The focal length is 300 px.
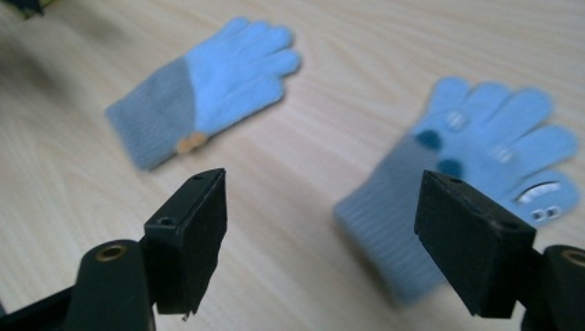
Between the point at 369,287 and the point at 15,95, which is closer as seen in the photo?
the point at 369,287

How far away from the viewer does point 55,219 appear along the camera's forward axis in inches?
7.46

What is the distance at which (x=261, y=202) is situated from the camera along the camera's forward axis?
17.3cm

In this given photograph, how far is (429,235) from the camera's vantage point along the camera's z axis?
0.087 metres

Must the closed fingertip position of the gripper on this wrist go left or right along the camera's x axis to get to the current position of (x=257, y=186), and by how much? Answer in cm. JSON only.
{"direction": "left", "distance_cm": 2.9}

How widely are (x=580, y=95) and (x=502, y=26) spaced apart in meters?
0.063

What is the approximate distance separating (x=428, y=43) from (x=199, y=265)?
200 millimetres

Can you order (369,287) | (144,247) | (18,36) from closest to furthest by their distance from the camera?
(144,247) → (369,287) → (18,36)

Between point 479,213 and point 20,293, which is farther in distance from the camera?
point 20,293

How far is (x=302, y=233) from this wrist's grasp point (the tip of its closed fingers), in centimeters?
5.7

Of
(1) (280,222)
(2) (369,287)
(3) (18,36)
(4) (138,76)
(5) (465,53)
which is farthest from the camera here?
(3) (18,36)

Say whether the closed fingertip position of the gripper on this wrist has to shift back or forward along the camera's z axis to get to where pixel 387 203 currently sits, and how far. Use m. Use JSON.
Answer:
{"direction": "forward", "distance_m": 0.033}

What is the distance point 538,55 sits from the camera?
0.596 ft

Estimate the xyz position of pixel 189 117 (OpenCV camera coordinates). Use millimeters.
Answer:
(-65, -30, 191)

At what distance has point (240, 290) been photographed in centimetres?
15.4

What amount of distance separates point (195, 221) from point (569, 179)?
17.5 centimetres

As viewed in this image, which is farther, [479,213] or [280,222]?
[280,222]

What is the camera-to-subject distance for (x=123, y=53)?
24.5 centimetres

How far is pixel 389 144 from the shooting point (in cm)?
17.4

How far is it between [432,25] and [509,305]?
0.195 metres

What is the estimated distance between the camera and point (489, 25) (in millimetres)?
197

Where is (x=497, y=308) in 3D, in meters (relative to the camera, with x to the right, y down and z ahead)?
(0.046, 0.032, 0.066)

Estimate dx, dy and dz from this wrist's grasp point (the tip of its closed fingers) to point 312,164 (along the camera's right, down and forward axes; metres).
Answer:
(0.003, -0.007, 0.064)

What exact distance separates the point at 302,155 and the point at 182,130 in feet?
0.251

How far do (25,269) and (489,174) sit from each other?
0.265 meters

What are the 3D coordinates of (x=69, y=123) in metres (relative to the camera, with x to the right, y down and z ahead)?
(-0.166, -0.031, 0.223)

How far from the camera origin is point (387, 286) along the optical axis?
144 millimetres
